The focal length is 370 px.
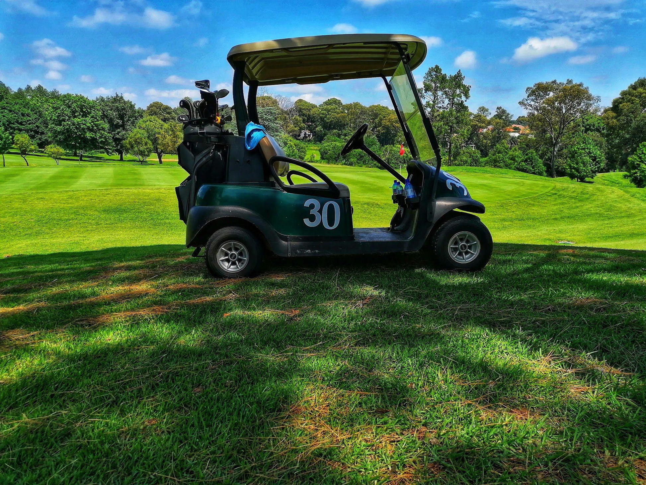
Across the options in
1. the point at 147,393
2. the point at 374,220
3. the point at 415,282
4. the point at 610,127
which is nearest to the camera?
the point at 147,393

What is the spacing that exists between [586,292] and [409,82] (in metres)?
2.48

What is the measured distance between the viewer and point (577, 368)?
5.87 ft

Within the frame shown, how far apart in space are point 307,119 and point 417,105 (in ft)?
203

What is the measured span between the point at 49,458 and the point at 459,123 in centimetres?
3443

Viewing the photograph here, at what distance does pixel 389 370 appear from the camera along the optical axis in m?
1.80

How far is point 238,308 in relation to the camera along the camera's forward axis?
8.88ft

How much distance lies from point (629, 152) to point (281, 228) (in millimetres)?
49787

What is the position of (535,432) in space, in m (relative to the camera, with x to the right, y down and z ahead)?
(0.79, 0.71, 1.36)

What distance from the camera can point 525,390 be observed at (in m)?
1.62

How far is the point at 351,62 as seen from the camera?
3996 mm

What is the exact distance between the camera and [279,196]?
3551 millimetres

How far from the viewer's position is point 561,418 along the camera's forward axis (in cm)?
144

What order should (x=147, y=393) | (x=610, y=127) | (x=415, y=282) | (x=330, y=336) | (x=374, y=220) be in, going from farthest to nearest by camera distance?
(x=610, y=127), (x=374, y=220), (x=415, y=282), (x=330, y=336), (x=147, y=393)

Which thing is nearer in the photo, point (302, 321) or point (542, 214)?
point (302, 321)

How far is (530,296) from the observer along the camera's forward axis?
9.18 feet

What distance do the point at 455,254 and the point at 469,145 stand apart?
59.3 metres

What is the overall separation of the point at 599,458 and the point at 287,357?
1342 mm

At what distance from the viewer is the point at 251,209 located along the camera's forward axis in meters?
3.52

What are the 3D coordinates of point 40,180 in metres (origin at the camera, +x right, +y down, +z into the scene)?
(-13.81, -3.05, 17.91)

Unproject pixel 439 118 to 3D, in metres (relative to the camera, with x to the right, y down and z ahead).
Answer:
(9.86, -10.51, 30.98)

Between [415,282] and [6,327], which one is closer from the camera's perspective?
[6,327]

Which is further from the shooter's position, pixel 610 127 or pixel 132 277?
pixel 610 127
